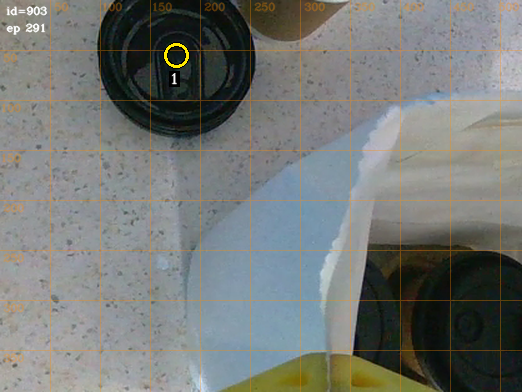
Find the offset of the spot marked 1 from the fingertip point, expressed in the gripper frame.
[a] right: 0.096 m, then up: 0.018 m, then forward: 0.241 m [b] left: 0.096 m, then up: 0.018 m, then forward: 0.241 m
b
